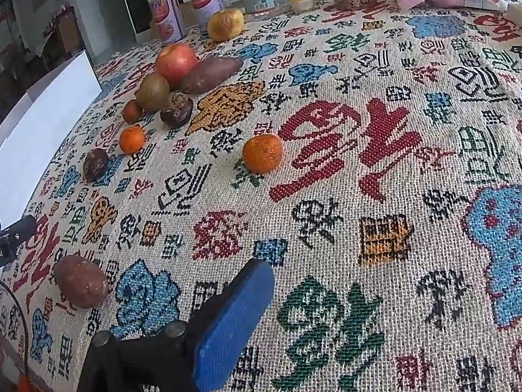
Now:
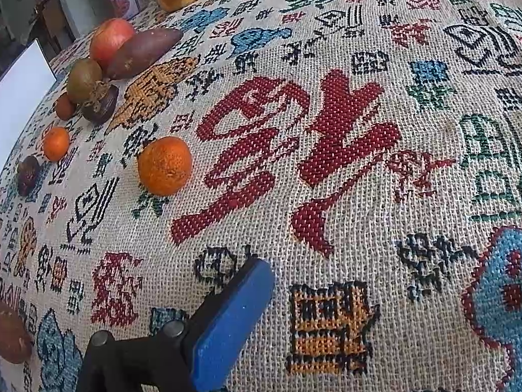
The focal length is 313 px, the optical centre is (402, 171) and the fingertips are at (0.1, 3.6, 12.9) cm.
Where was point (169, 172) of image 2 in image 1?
[271, 156]
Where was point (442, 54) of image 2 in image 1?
[447, 88]
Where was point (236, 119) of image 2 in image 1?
[309, 127]
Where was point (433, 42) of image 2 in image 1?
[441, 80]
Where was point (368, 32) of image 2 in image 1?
[395, 72]
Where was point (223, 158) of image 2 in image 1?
[304, 151]
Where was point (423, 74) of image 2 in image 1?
[434, 102]
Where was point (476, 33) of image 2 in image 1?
[470, 72]
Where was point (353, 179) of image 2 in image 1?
[394, 162]
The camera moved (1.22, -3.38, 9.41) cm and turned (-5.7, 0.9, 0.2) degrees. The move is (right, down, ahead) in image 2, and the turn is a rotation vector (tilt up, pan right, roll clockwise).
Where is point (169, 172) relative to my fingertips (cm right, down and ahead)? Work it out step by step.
Match in image 1: (271, 156)
Lens distortion: too large to triangulate
Depth ≈ 12.4 cm
Right of the camera ≈ -11.7 cm
Down from the camera ≈ 0.0 cm
Offset = (right, down, depth) - fingertips = (-11.7, 0.0, 12.4) - (0.1, 3.6, 12.9) = (-11.8, -3.6, -0.5) cm
Between the fingers? no
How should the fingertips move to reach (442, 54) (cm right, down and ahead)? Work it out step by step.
Match in image 1: (447, 88)
Lens distortion: small
Corrected for the turn = (447, 88) rotated by (5.7, -0.9, -0.2) degrees = (443, 54)
Disparity in x = 443 - 442 = 1 px, too small to triangulate
Depth ≈ 19.8 cm
Right of the camera ≈ 2.7 cm
Down from the camera ≈ -7.8 cm
Offset = (right, down, depth) - fingertips = (2.7, -7.8, 19.8) - (0.1, 3.6, 12.9) = (2.6, -11.4, 6.9) cm
Between the fingers? no
